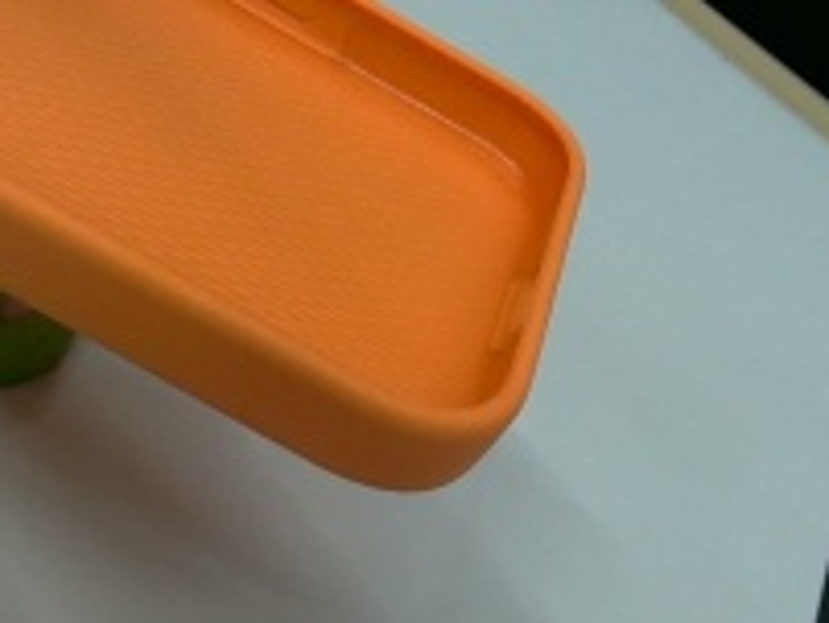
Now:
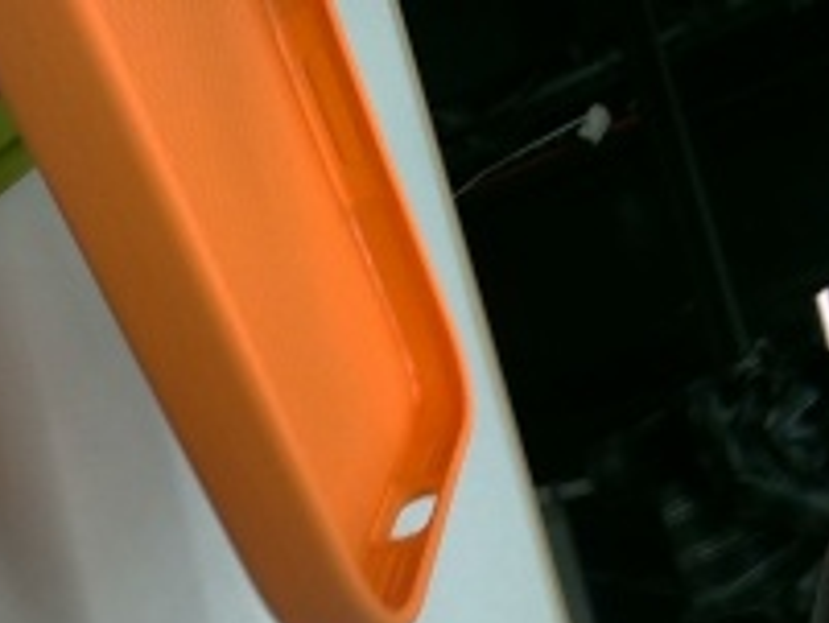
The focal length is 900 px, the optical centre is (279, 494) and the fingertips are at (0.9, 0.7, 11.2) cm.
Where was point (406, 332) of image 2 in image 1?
[470, 124]
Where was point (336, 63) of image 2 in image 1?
out of view
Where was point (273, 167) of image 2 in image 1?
[216, 86]
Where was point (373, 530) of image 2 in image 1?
[494, 335]
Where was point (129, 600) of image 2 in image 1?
[391, 552]
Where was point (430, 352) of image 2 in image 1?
[511, 125]
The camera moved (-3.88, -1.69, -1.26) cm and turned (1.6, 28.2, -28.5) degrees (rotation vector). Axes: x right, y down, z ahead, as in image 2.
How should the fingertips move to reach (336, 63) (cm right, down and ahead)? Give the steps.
Match in image 1: out of view, so can't triangulate
Depth by eye ≈ 13.2 cm
Right of the camera = (x − centre x) × depth ÷ focal length = (336 − 279) × 13.2 ÷ 900 = 0.8 cm
Down from the camera = (y − centre y) × depth ÷ focal length = (63 − 494) × 13.2 ÷ 900 = -6.3 cm
From the fingertips = (right, down, depth) − fingertips = (0.8, -6.3, 13.2) − (0.9, 0.7, 11.2) = (-0.1, -7.0, 2.0) cm
Between the fingers? no
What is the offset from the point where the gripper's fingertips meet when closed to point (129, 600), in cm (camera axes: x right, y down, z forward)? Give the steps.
Match in image 1: (391, 552)
Lens distortion: small
With the camera's turn undone = (391, 552) rotated by (-1.6, -28.2, 28.5) degrees = (-102, 516)
Parallax in x = -102 − 129 = -231 px
Pixels from centre = -102 − 279 = -381 px
Depth = (focal length × move right − pixels from centre × move ahead) ÷ parallax = (900 × (-3.88) − (-381) × (-1.26)) ÷ (-231) = (-3492 − 480.06) ÷ (-231) = -3972.06 ÷ (-231) = 17.2 cm
Right of the camera = (x − centre x) × depth ÷ focal length = (129 − 279) × 17.2 ÷ 900 = -2.9 cm
Down from the camera = (y − centre y) × depth ÷ focal length = (600 − 494) × 17.2 ÷ 900 = 2.0 cm
From the fingertips = (right, down, depth) − fingertips = (-2.9, 2.0, 17.2) − (0.9, 0.7, 11.2) = (-3.8, 1.3, 6.0) cm
Between the fingers? no
